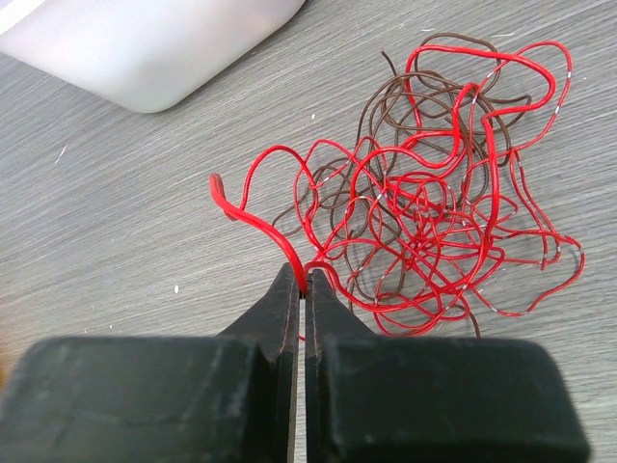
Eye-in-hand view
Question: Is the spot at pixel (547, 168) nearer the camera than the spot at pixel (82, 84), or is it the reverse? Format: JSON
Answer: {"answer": "spot at pixel (547, 168)"}

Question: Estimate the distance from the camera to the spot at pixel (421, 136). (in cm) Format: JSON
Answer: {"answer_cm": 22.0}

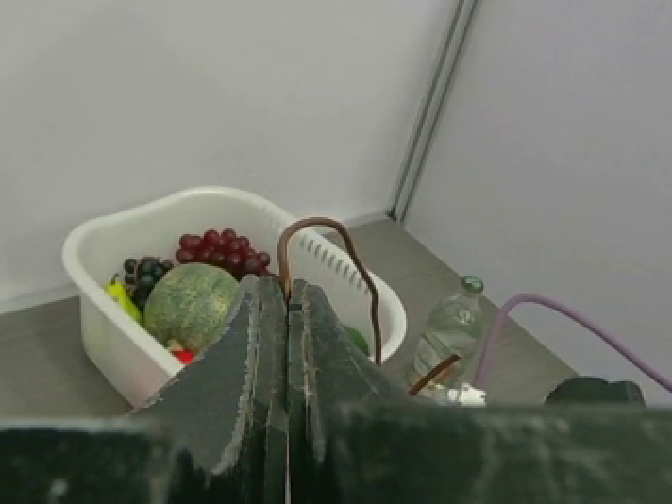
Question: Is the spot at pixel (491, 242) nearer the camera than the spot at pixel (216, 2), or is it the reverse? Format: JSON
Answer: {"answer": "spot at pixel (216, 2)"}

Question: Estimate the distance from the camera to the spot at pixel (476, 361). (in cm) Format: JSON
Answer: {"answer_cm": 101.9}

